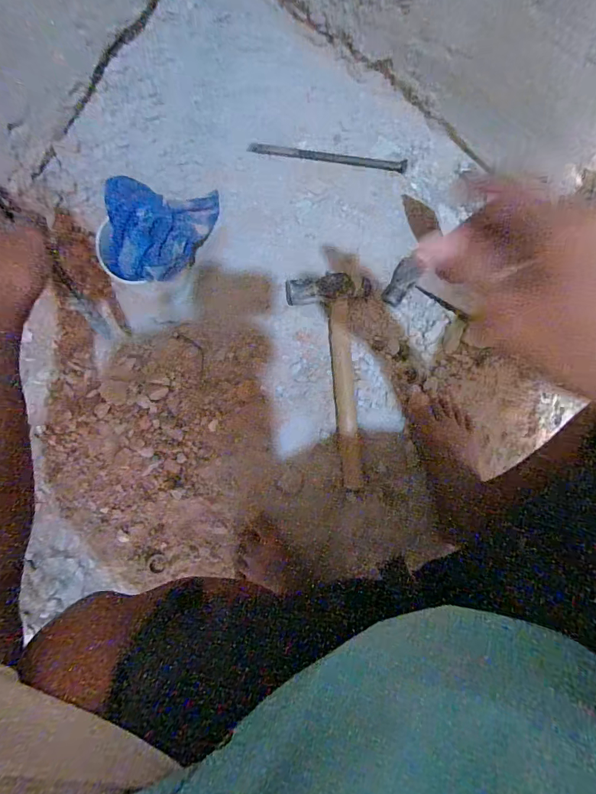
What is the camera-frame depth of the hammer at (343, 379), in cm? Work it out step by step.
Edge pixels: (345, 272), (345, 489)
Physical span parallel to the image plane ≈ 31.1 cm
Span in pixels = 489 − 272 = 217 px
Focal length ≈ 400 px
Depth = focal length × physical span ÷ span in pixels = 400 × 31.1 ÷ 217 = 57.3 cm
